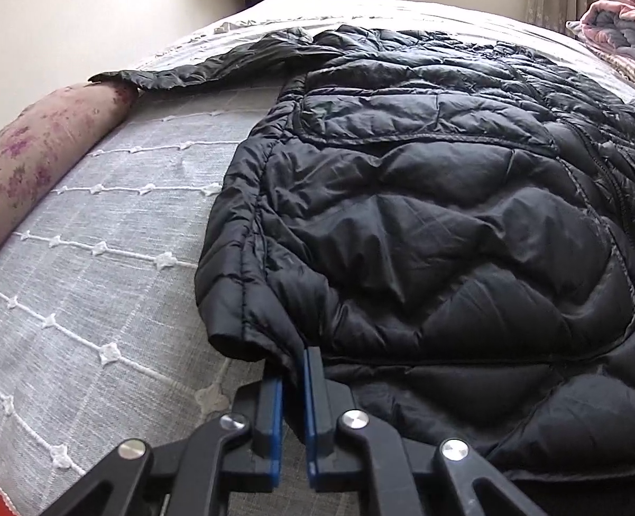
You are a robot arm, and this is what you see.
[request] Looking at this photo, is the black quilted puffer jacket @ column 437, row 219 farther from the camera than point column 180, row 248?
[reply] nope
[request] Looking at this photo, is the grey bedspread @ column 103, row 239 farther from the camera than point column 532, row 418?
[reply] yep
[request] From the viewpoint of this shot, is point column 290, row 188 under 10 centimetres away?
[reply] nope
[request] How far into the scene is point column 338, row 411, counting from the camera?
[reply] 8.1 centimetres.
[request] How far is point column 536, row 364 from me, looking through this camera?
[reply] About 11.4 centimetres from the camera.
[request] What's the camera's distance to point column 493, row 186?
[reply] About 16.6 centimetres from the camera.
